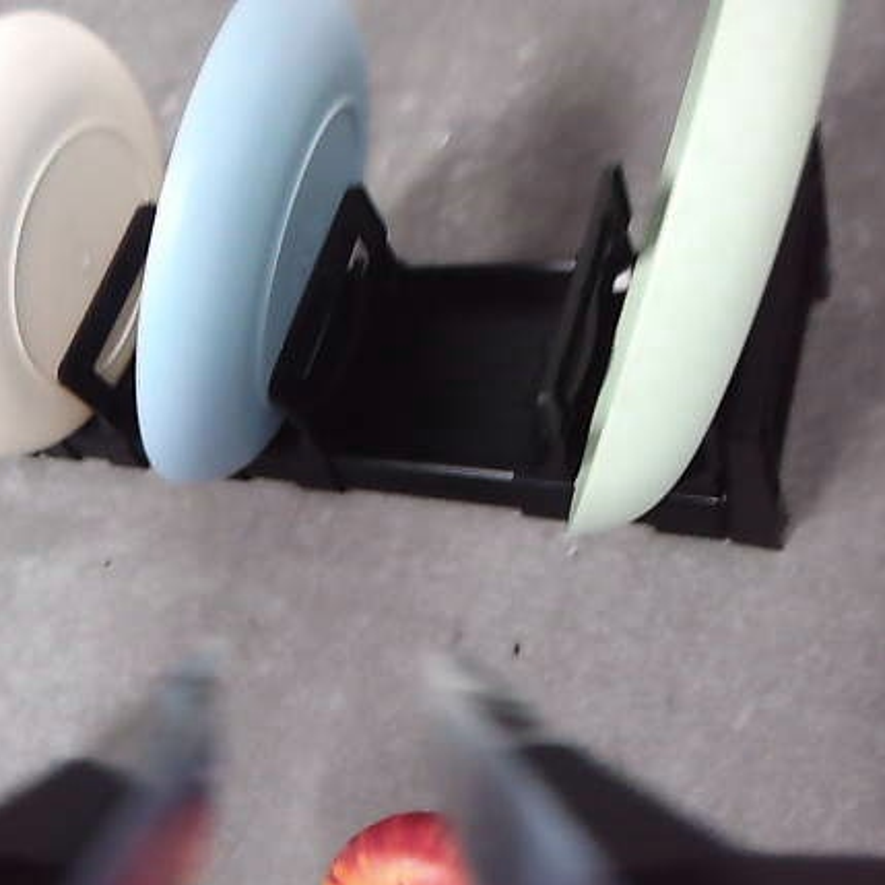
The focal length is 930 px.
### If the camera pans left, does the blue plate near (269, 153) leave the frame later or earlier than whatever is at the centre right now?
later

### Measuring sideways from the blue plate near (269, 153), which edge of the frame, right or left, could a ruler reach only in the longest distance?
right

